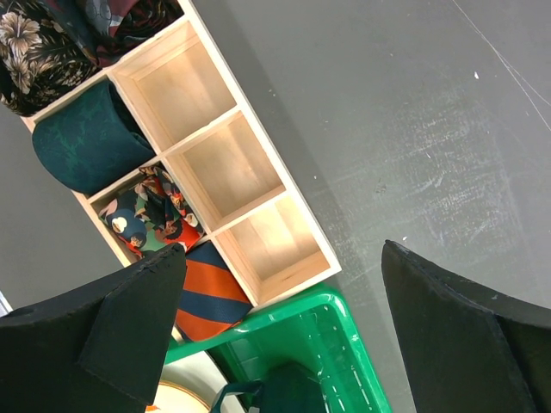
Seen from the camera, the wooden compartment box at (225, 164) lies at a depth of 31.6 cm.
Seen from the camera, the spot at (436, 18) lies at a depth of 29.0 cm.
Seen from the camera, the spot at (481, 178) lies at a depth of 31.6 cm.
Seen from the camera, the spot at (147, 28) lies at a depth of 24.6 cm.
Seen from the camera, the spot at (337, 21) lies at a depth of 29.2 cm.
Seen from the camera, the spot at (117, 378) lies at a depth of 9.0 cm.
